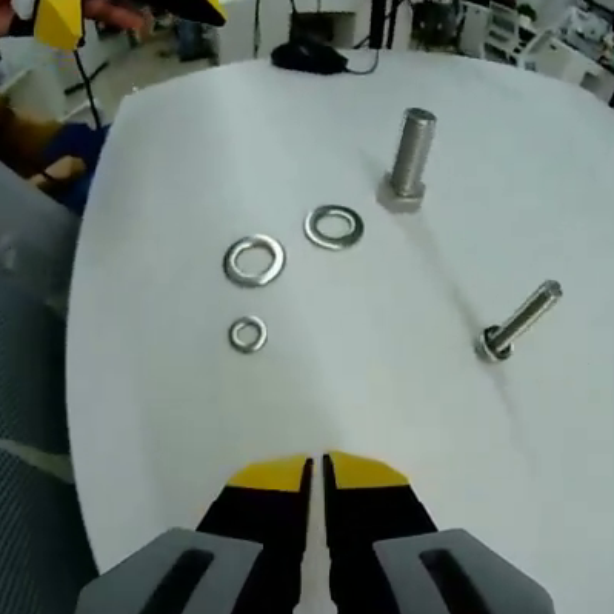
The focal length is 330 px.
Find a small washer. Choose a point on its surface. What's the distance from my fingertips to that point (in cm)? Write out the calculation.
Where the fingertips would meet: at (313, 460), depth ≈ 12.5 cm
Small washer: at (328, 211), depth ≈ 20.3 cm
Ahead = object depth - fingertip depth = 20.3 - 12.5 = 7.8 cm
Right of the fingertips ≈ 1.2 cm
Down from the fingertips ≈ -12.6 cm
Distance = sqrt(ahead^2 + right^2 + down^2) = sqrt(7.8^2 + 1.2^2 + (-12.6)^2) = 14.9 cm
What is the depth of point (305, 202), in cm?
21.0
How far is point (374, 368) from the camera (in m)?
0.151
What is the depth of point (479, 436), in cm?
13.1
